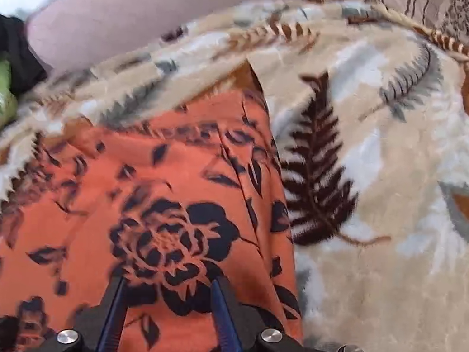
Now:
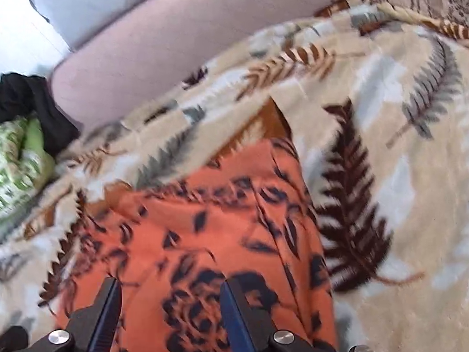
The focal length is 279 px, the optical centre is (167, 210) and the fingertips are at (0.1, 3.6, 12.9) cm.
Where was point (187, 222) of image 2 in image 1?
[145, 155]
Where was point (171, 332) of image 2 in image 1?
[115, 263]
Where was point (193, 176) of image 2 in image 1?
[157, 118]
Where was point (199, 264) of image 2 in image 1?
[154, 195]
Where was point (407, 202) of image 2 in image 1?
[374, 170]
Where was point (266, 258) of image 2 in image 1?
[227, 189]
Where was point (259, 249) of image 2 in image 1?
[220, 180]
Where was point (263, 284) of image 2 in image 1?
[222, 215]
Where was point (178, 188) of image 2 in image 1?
[140, 128]
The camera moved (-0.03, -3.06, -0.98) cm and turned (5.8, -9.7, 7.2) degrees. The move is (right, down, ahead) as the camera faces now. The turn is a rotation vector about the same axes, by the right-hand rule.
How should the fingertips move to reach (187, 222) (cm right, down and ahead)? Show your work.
Match in image 1: (145, 155)
Lens distortion: small
Without the rotation = (145, 155) rotated by (-5.8, 9.7, -7.2) degrees = (187, 184)
Disparity in y = 184 − 222 = -38 px
Pixels from centre = 184 − 210 = -26 px
Depth = (focal length × move down − pixels from centre × move ahead) / disparity = (279 × (-3.06) − (-26) × (-0.98)) / (-38) = (-853.74 − 25.48) / (-38) = -879.22 / (-38) = 23.1 cm
Right of the camera = (x − centre x) × depth / focal length = (187 − 167) × 23.1 / 279 = 1.7 cm
Down from the camera = (y − centre y) × depth / focal length = (222 − 210) × 23.1 / 279 = 1.0 cm
From the fingertips = (right, down, depth) − fingertips = (1.7, 1.0, 23.1) − (0.1, 3.6, 12.9) = (1.6, -2.6, 10.2) cm
If I closed now, would that point be between the fingertips? no
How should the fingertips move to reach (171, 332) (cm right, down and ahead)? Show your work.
Match in image 1: (115, 263)
Lens distortion: too large to triangulate
Estimated depth ≈ 17.1 cm
Right of the camera ≈ 0.2 cm
Down from the camera ≈ 8.1 cm
From the fingertips = (right, down, depth) − fingertips = (0.2, 8.1, 17.1) − (0.1, 3.6, 12.9) = (0.1, 4.5, 4.2) cm
If I closed now, would that point be between the fingertips? no
